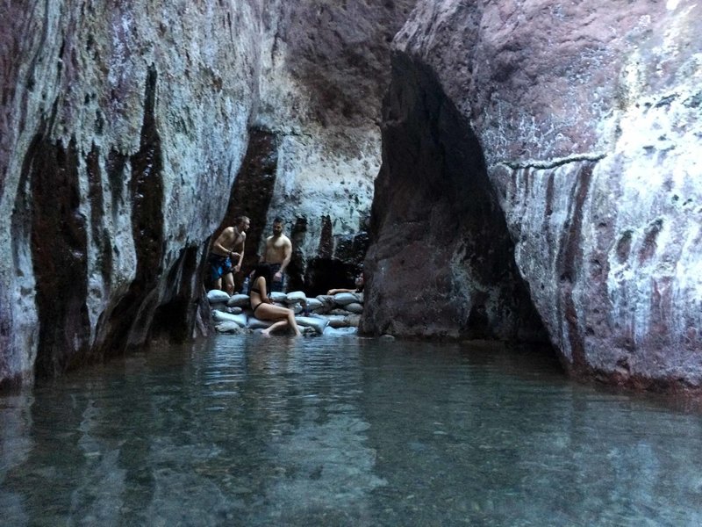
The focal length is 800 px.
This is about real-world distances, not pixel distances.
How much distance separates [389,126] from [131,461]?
7100 mm

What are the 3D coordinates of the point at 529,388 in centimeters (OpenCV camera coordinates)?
(93, 65, 414)

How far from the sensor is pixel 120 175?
5.11 meters

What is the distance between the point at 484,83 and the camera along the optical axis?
6230mm

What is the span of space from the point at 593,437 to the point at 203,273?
18.4 ft

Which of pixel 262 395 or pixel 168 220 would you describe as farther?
pixel 168 220

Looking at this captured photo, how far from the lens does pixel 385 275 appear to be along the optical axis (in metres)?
8.96

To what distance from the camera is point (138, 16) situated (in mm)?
5324

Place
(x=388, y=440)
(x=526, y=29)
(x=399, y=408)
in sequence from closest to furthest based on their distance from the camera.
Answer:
(x=388, y=440) < (x=399, y=408) < (x=526, y=29)

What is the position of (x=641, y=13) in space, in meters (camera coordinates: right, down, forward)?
(1.88, -1.61, 5.16)

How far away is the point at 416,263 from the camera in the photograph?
870 centimetres

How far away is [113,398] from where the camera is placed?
11.8ft

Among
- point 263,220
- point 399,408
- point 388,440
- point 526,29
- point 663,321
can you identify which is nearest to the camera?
point 388,440

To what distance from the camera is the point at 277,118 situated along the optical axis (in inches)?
577

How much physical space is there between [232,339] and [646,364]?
16.5 feet

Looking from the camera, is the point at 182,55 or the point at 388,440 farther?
the point at 182,55

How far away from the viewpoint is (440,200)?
8.66 meters

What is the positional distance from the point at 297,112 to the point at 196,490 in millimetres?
13384

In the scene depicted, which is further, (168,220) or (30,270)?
(168,220)

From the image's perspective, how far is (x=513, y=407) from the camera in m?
3.48

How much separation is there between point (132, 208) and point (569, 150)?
2.87m

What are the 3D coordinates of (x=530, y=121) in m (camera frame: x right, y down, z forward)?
(1.24, -0.98, 5.52)

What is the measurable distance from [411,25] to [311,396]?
532cm
